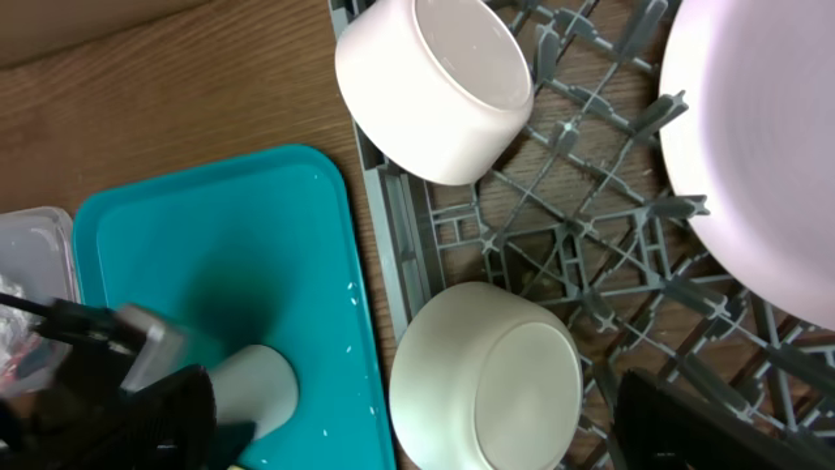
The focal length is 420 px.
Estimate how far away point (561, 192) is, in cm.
29.9
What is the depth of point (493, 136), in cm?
21.8
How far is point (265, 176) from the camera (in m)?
0.37
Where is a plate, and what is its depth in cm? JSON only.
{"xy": [749, 58], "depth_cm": 21.1}
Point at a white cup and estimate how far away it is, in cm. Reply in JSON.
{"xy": [485, 387], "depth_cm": 20.6}
